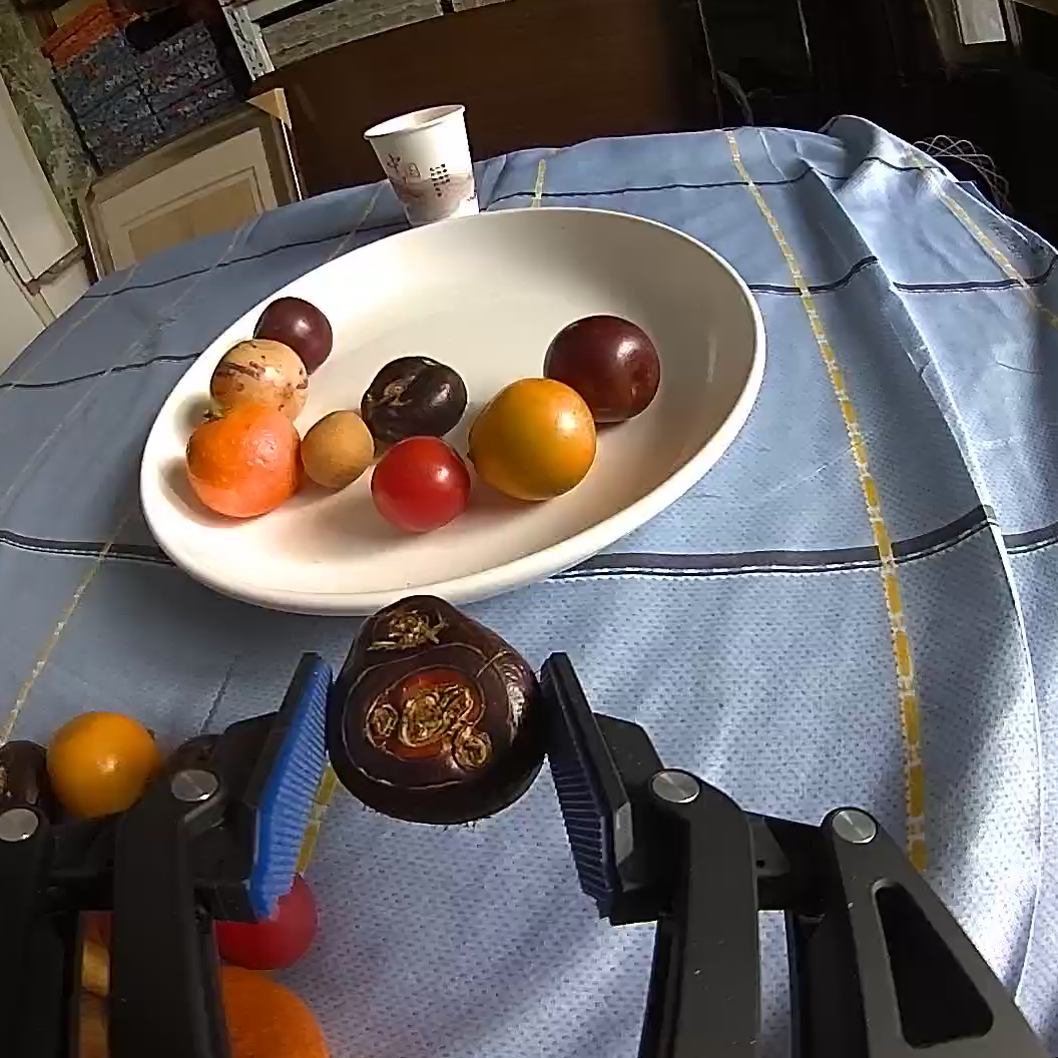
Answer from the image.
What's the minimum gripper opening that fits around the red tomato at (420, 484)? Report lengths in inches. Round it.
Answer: About 1in
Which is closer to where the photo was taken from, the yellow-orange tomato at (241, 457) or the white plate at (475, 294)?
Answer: The yellow-orange tomato
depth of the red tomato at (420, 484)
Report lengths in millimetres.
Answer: About 187mm
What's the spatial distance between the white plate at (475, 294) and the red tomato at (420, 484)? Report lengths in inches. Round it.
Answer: About 6in
